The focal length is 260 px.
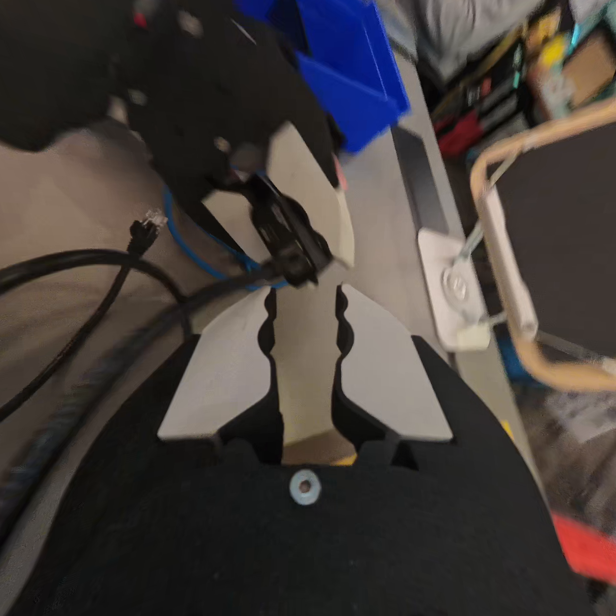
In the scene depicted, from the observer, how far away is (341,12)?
403 mm

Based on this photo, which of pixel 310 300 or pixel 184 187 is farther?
pixel 310 300

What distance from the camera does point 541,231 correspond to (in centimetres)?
32.4

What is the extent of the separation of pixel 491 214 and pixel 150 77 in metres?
0.39

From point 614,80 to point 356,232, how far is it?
104.93 inches

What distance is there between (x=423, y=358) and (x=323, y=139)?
0.376 feet

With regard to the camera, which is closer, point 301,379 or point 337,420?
point 337,420

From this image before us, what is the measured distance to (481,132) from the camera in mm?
2124

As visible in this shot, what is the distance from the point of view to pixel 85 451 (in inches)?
7.22

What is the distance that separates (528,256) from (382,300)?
0.18m

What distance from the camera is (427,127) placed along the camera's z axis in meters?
0.63

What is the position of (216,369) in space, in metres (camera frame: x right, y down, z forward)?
(-0.028, 0.019, 0.079)

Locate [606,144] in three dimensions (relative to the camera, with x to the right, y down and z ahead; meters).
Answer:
(0.360, -0.197, 0.312)

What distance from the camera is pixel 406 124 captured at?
579 mm

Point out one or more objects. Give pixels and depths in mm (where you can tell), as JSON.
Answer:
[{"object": "blue bin", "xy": [350, 76]}, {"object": "chair", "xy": [550, 250], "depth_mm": 317}]

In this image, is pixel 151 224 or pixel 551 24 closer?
pixel 151 224

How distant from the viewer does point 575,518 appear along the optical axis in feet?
5.95

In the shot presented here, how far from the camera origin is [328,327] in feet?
1.05
